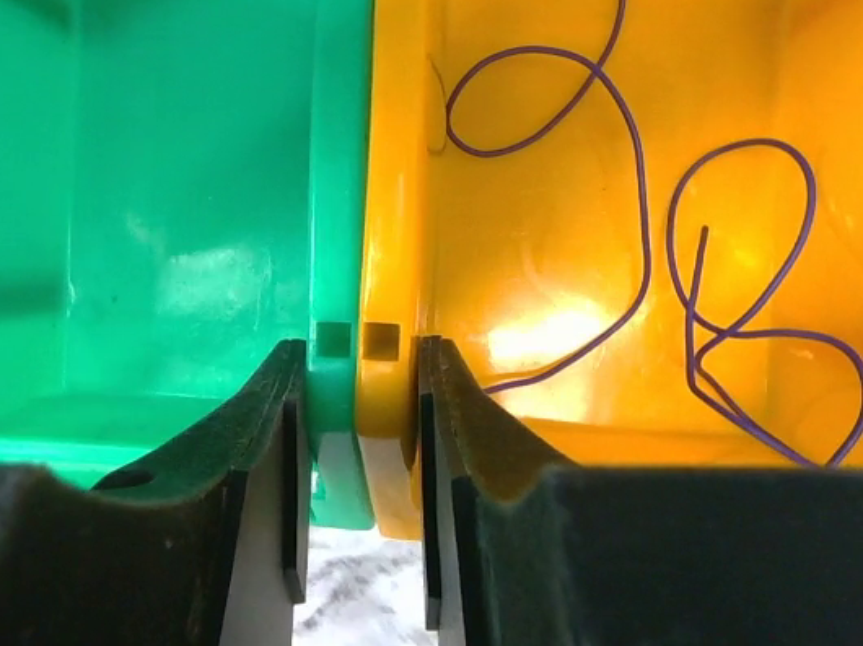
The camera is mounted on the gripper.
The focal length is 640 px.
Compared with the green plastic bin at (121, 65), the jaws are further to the right in the image.
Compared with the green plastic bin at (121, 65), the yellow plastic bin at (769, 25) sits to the right in the photo.
